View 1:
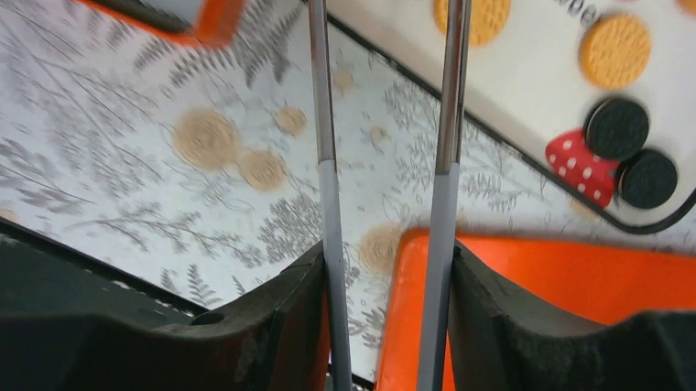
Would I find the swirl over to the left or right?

left

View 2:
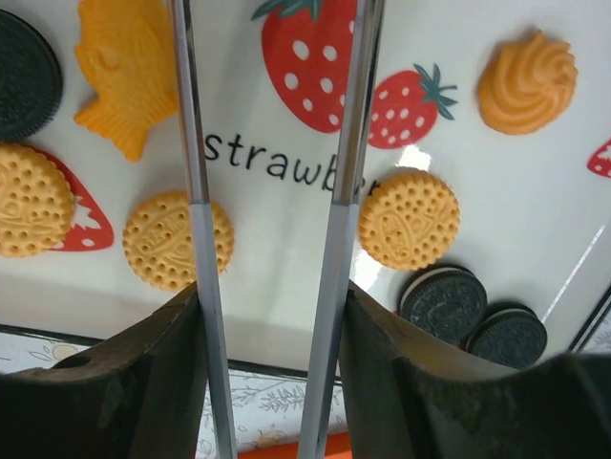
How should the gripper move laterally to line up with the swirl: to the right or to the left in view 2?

right

